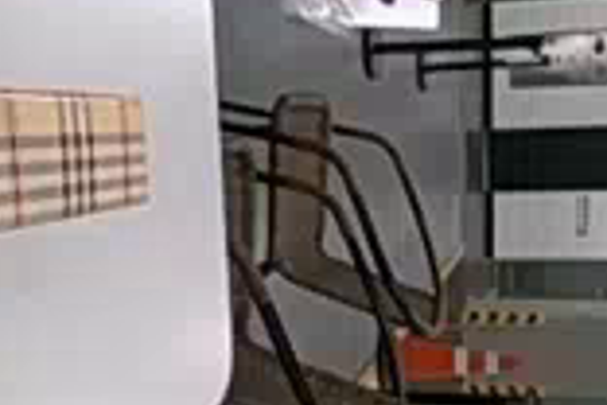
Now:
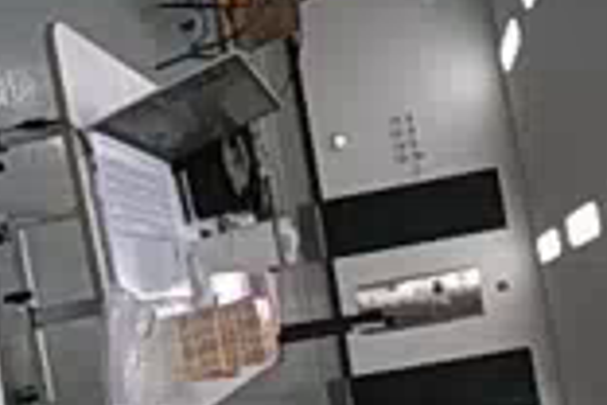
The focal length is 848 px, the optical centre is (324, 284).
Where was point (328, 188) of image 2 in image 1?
out of view
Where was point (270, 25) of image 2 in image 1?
out of view
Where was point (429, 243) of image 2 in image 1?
out of view
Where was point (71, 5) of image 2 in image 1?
out of view
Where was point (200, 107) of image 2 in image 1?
out of view
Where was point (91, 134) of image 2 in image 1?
out of view
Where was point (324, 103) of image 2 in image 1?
out of view
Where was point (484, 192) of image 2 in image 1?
out of view
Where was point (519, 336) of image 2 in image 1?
out of view
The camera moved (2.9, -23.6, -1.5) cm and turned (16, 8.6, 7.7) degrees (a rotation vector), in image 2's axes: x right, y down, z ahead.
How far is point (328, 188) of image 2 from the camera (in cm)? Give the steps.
Same point in image 1: out of view, so can't triangulate
Depth ≈ 955.2 cm
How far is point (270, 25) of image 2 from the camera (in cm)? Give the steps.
Same point in image 1: out of view, so can't triangulate
Depth ≈ 458.6 cm
